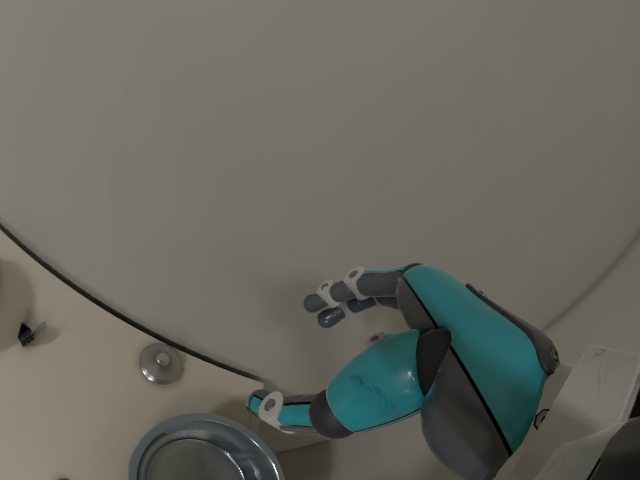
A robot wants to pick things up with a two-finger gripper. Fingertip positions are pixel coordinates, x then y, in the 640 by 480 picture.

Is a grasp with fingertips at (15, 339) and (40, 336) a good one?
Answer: Yes

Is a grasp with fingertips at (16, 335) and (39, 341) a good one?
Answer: Yes

